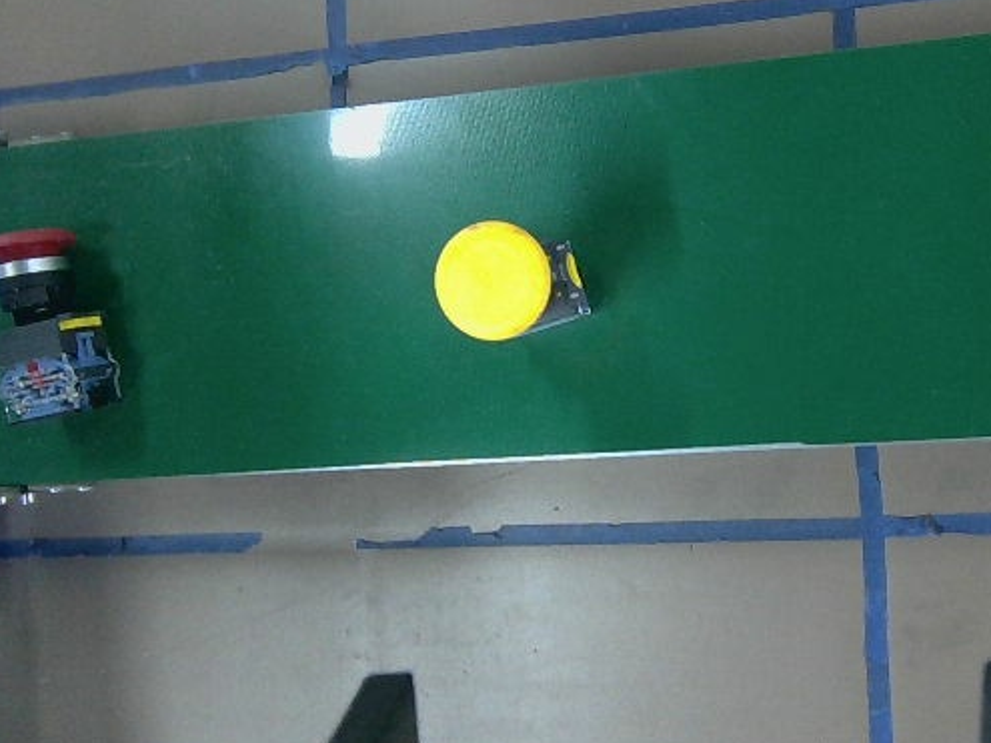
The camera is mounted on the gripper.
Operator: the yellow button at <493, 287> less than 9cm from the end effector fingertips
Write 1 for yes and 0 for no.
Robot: 0
